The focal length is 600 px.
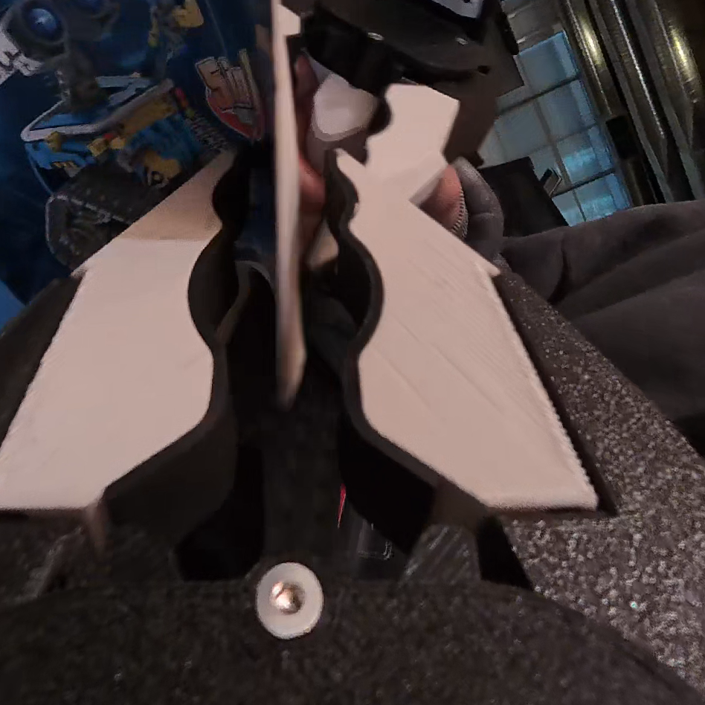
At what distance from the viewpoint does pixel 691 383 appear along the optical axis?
324 mm

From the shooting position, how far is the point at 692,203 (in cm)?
43.1

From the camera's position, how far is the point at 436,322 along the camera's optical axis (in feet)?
0.29

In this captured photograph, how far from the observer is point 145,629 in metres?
0.06

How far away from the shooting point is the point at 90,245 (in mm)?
153

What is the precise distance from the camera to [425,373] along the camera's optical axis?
0.268ft

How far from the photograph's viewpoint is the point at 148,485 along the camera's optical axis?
0.07 meters

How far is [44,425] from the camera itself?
0.235 ft

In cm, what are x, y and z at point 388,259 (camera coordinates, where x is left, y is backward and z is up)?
(-0.6, -9.8, 1.6)

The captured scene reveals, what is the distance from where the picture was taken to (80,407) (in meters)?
0.07
